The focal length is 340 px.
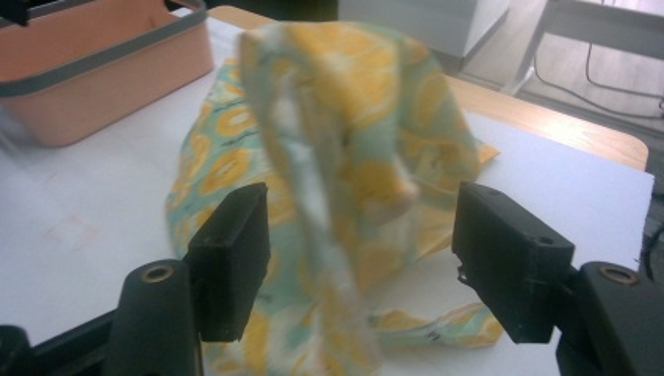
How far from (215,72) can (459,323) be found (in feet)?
1.493

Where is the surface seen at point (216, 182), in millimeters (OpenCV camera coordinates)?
(-92, -4, 272)

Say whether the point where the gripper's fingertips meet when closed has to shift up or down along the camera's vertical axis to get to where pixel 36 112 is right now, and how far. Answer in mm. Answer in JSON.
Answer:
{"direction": "up", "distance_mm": 86}

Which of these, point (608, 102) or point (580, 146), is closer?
point (580, 146)

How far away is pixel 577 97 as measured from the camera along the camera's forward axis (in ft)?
5.104

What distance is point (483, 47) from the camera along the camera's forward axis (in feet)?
6.188

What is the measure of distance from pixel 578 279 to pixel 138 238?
331mm

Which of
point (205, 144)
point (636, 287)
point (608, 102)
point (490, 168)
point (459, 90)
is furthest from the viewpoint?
point (608, 102)

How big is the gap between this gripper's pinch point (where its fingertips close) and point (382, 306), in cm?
18.2

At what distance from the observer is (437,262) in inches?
11.53

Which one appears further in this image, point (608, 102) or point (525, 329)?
point (608, 102)

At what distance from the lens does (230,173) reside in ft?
0.889

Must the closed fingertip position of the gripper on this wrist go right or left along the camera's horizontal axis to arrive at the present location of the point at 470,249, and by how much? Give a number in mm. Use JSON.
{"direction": "right", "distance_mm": 28}

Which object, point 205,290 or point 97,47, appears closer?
point 205,290

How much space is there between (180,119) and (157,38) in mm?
100

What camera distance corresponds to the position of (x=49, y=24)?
0.472 metres

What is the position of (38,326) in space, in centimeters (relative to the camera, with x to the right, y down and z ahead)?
(-22.0, 10.4, 25.3)

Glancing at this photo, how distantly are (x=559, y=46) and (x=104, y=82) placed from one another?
7.320 feet

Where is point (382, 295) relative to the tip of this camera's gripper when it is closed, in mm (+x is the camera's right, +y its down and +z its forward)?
(33, 80, 162)

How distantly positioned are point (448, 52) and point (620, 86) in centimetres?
82.7

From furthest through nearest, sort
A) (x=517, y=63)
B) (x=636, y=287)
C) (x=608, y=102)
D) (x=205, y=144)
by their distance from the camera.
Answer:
(x=517, y=63) → (x=608, y=102) → (x=205, y=144) → (x=636, y=287)

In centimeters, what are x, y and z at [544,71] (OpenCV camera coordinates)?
(107.3, -58.7, 170.5)

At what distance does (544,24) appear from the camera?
1440 mm

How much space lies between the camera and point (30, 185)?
35.2 centimetres

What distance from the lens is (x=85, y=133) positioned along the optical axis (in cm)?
40.1

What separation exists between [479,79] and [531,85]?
237mm

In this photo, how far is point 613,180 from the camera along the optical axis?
0.354 metres
